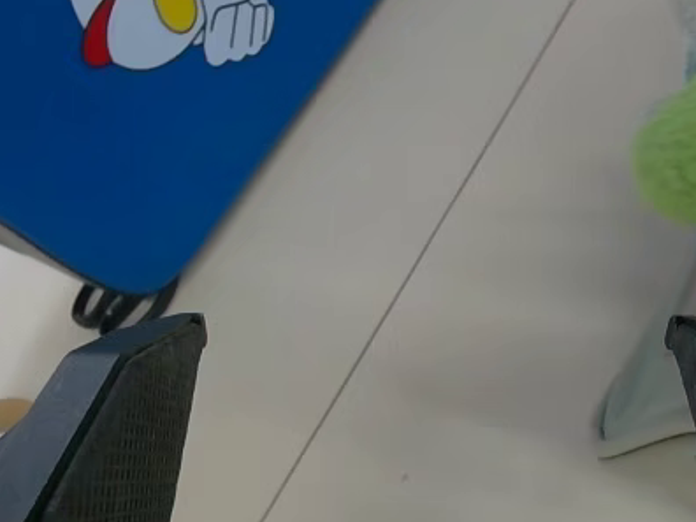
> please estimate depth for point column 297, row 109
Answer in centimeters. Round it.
35
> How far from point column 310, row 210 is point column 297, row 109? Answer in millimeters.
61
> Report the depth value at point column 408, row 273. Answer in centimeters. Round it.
27
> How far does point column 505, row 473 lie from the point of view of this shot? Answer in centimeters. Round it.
21
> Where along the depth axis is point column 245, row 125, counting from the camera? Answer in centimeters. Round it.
33
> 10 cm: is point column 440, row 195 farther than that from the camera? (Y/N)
Y
